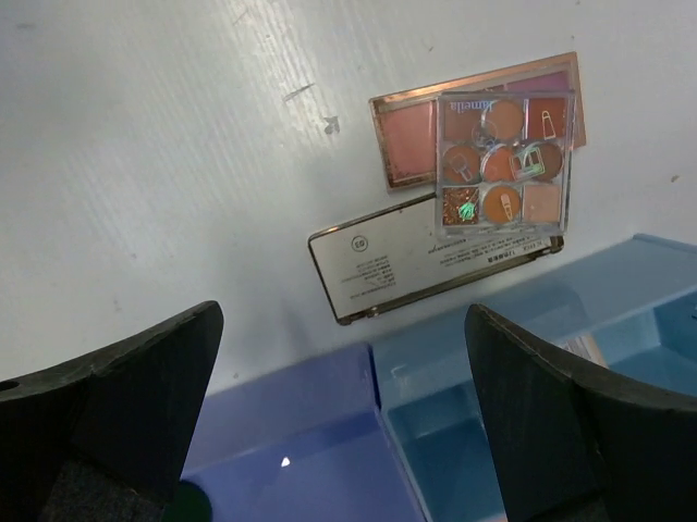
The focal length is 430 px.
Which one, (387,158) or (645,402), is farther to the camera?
(387,158)

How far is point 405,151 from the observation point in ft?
0.709

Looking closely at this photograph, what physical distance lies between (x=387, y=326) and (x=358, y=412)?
7.3cm

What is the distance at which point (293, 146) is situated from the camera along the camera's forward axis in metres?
0.219

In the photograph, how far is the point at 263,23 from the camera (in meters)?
0.205

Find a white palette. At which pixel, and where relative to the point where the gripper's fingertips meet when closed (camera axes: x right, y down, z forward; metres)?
(392, 265), offset (0.024, -0.015, 0.076)

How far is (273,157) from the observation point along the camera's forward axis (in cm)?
22.0

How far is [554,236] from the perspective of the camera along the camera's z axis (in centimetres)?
22.6

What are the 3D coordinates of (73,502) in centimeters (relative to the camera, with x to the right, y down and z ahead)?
(-5.1, 4.4, 7.6)

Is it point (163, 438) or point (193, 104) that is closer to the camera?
point (163, 438)

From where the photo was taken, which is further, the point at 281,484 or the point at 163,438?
the point at 281,484

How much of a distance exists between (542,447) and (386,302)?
0.476 feet

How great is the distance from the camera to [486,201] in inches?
8.36

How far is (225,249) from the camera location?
9.06 inches

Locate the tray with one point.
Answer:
(306,457)

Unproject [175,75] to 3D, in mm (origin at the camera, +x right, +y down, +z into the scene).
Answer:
(-90, -90, 209)

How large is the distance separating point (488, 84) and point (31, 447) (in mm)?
220

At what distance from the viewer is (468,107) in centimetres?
20.3

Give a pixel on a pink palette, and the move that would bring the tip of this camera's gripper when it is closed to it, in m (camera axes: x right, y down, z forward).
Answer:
[410, 141], offset (0.032, -0.077, 0.066)

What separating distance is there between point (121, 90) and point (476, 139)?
176 millimetres
